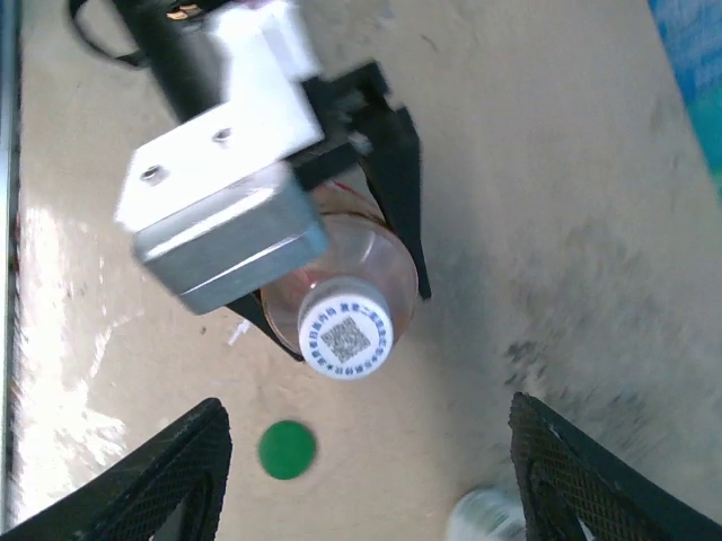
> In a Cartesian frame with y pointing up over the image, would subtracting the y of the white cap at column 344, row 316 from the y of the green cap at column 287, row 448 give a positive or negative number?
negative
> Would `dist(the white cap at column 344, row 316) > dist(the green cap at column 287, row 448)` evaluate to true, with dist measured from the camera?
no
